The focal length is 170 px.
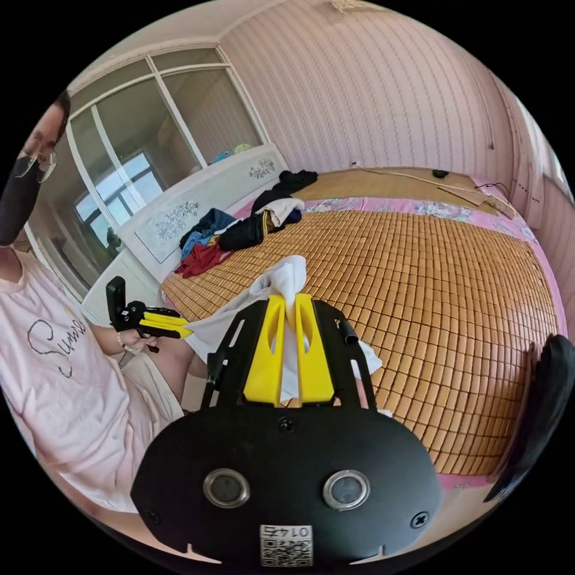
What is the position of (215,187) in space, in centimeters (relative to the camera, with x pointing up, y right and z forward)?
(92.7, -64.5, 121.1)

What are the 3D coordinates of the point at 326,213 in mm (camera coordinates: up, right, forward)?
(430, 203, 831)

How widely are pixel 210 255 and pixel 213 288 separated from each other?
0.318 meters

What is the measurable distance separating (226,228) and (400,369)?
1.133 meters

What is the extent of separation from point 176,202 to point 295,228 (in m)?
1.014

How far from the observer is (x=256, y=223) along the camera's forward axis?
2.740ft

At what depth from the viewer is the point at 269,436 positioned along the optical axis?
4.0 cm

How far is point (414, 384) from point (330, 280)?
36.2 centimetres

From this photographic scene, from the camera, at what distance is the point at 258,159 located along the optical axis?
1414mm

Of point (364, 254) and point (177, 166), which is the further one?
point (177, 166)

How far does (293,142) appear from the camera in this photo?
1.412 m

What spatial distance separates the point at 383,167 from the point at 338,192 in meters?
0.764

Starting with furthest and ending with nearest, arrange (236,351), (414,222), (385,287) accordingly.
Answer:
1. (414,222)
2. (385,287)
3. (236,351)

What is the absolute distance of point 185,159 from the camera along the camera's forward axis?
41.83 inches

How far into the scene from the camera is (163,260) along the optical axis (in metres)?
1.096

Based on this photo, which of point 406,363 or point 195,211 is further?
point 195,211

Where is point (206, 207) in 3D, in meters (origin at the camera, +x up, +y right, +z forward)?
(0.728, -0.697, 1.215)

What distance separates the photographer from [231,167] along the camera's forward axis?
1.260 m

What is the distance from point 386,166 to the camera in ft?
3.833

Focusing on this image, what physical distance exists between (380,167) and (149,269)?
2208 millimetres

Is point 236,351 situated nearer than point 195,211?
Yes

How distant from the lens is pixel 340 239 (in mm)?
629

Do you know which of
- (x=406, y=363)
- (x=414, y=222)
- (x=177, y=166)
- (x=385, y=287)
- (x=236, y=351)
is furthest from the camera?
(x=177, y=166)
